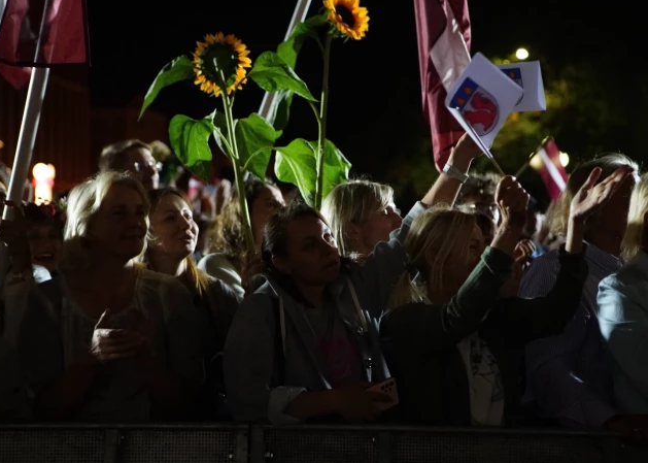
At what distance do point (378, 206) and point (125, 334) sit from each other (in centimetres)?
204

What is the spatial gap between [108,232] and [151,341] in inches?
22.8

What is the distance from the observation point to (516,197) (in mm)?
4314

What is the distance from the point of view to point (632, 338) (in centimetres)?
421

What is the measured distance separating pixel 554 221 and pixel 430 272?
916 millimetres

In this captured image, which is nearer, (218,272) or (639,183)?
(639,183)

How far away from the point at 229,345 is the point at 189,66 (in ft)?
7.45

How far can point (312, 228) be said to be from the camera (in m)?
4.73

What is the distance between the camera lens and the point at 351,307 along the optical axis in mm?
4620

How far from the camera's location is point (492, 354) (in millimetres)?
4473

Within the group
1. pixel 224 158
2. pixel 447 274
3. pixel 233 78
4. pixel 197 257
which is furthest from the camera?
pixel 224 158

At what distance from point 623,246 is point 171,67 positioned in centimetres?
271

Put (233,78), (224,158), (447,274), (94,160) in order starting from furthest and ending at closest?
1. (94,160)
2. (224,158)
3. (233,78)
4. (447,274)

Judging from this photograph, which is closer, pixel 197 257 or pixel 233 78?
pixel 233 78

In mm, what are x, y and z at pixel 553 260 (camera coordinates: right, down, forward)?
(909, 114, 4699)

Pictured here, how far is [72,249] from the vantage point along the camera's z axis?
15.6 feet

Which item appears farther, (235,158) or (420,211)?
(235,158)

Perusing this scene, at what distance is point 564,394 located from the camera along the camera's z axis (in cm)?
437

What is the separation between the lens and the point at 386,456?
12.7 ft

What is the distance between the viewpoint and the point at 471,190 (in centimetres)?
746

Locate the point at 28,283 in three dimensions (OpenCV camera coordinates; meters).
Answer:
(-1.15, 0.20, 4.63)

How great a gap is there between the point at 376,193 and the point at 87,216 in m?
1.70

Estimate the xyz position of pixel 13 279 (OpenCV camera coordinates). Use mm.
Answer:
(-1222, 191, 4688)
